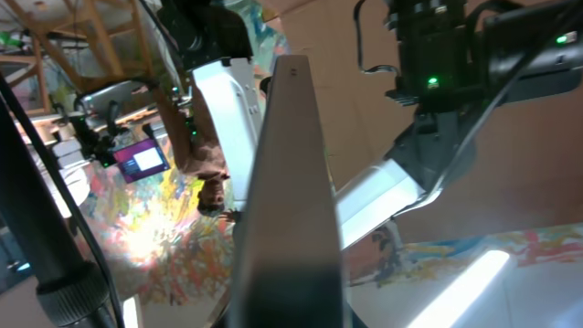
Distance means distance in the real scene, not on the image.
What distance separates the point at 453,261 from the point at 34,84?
11.585 feet

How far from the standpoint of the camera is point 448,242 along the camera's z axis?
2.46 metres

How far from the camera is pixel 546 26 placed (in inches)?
8.23

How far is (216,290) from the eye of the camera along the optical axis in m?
3.10

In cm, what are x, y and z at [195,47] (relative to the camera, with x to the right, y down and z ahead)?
(-10.8, -13.1, 33.1)

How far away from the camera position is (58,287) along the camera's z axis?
0.578ft

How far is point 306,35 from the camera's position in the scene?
839mm

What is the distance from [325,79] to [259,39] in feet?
5.58

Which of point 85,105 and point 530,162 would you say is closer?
point 530,162

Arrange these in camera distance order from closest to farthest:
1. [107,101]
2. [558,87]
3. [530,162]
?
[558,87], [530,162], [107,101]

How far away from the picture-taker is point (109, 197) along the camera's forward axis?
3027mm

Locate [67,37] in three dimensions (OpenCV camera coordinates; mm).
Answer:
(-1223, -693, 1601)

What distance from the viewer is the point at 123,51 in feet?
5.28

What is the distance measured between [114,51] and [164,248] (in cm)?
214.6

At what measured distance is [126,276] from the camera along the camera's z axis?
326.6 cm

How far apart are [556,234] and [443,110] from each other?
2.81 m

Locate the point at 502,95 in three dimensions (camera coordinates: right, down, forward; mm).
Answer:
(167, -54, 232)

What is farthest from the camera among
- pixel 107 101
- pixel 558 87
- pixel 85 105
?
pixel 107 101

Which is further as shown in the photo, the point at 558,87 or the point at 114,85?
the point at 114,85

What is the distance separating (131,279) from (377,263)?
265.9 cm

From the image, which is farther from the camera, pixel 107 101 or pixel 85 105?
pixel 107 101

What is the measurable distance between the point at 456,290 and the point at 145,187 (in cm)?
281.8

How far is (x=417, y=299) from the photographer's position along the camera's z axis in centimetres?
267.6
